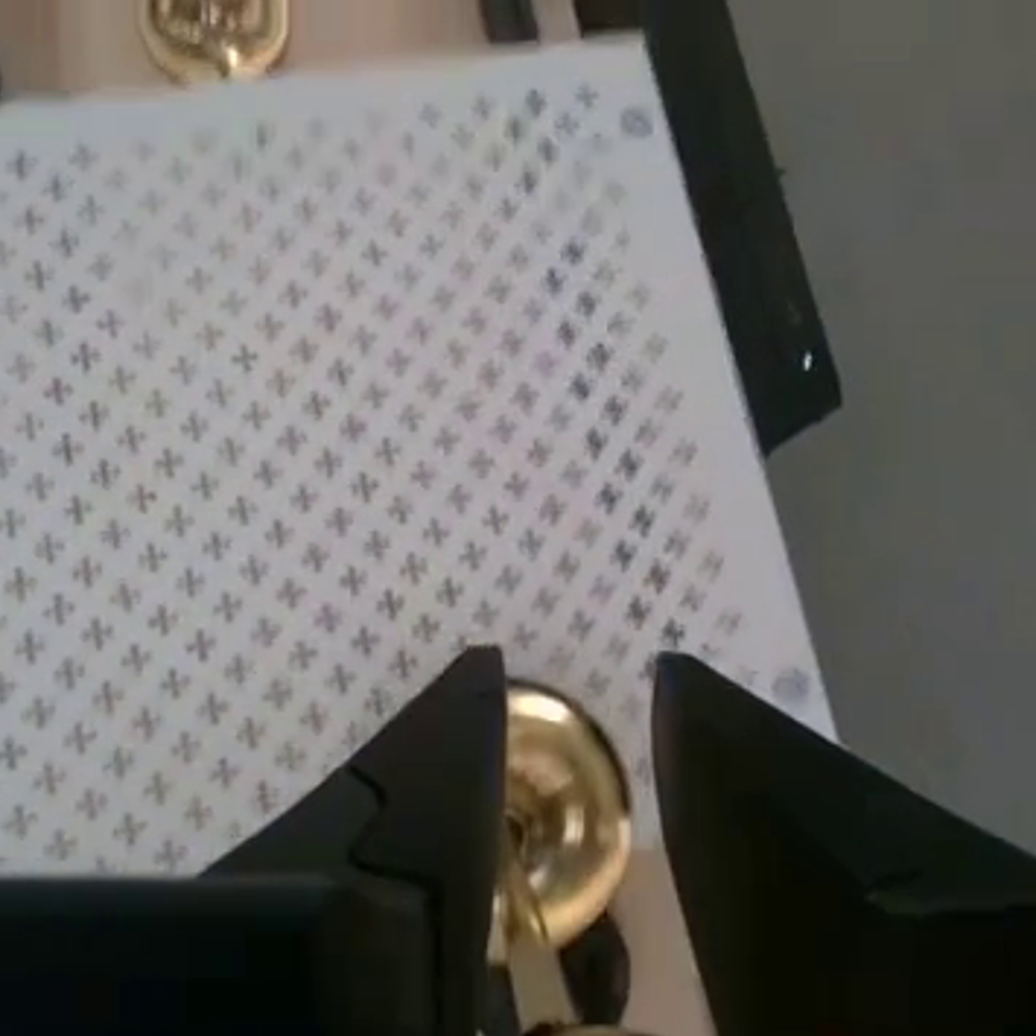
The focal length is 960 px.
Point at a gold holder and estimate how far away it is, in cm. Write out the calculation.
Position in the image: (214, 39)
Edge pixels: (144, 40), (287, 40)
Span in the image = 287 - 144 = 143 px
Physical span: about 6.3 cm
Depth = focal length * physical span / span in the image = 960 * 6.3 / 143 = 42.3 cm
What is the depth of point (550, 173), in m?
0.273
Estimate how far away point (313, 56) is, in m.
0.440
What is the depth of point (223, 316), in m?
0.252
